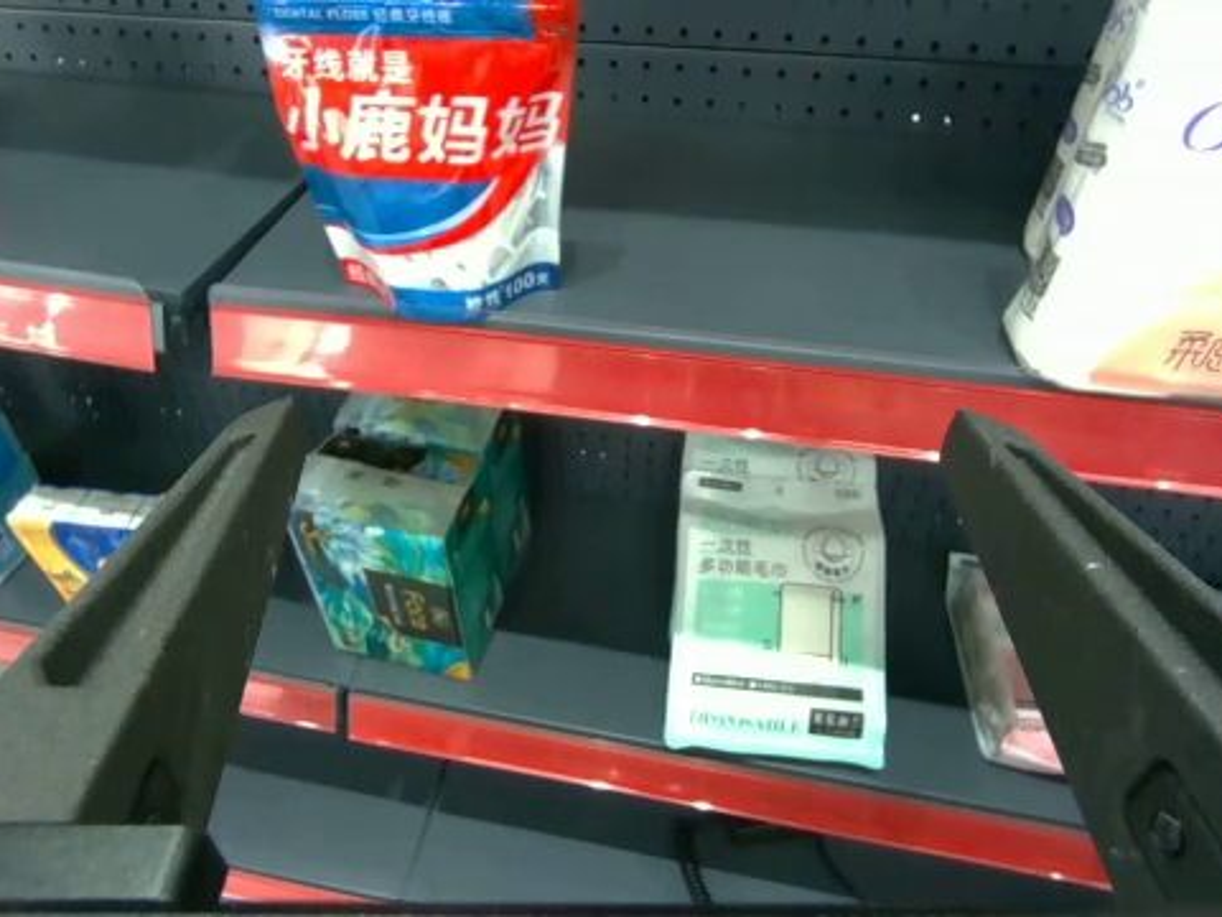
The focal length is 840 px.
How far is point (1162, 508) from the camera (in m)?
0.73
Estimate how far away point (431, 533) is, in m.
0.57
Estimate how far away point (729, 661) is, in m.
0.65
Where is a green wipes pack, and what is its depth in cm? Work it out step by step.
Pixel: (780, 551)
Edges: (676, 596), (882, 610)
Size in pixels = √((882 − 676)² + (610 − 596)²) = 206 px
Actual size ≈ 16.1 cm
Depth = focal length × actual size / size in pixels = 840 × 16.1 / 206 = 65.7 cm
